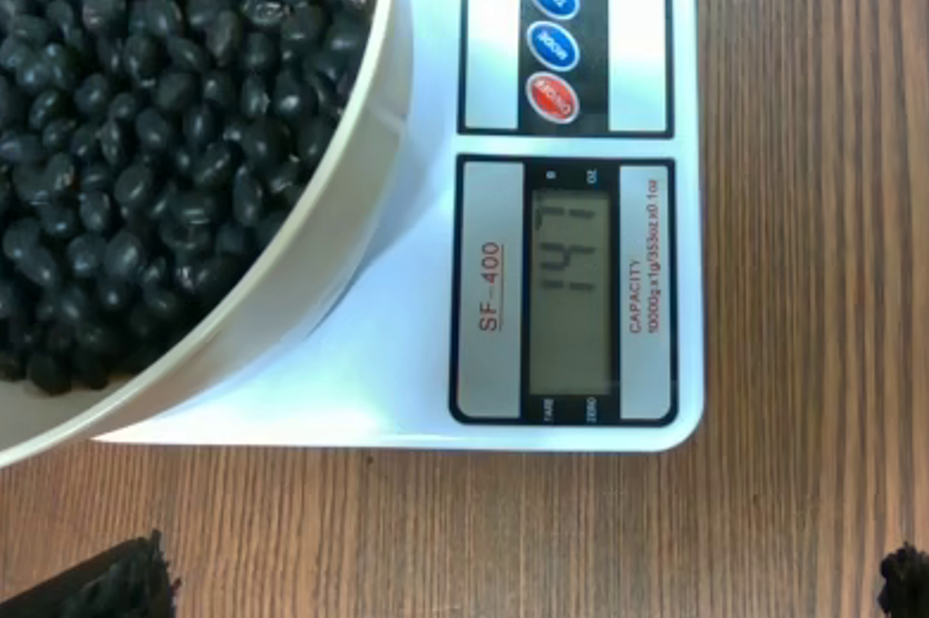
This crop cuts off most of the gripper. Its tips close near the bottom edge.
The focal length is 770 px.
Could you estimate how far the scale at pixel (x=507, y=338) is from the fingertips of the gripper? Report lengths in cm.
About 10.0 centimeters.
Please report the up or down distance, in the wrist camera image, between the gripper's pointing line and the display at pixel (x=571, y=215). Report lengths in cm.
0.9 centimeters up.
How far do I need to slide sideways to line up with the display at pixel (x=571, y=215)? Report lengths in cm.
0.6 centimeters right.
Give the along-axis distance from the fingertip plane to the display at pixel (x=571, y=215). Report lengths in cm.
About 11.6 centimeters.
